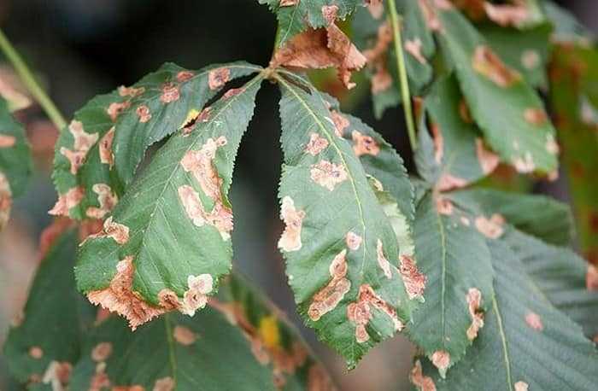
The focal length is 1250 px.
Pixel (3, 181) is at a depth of 72 cm.
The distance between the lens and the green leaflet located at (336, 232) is 59 cm.
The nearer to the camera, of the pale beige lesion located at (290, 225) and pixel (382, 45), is the pale beige lesion located at (290, 225).
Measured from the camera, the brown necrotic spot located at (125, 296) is 60 cm away.
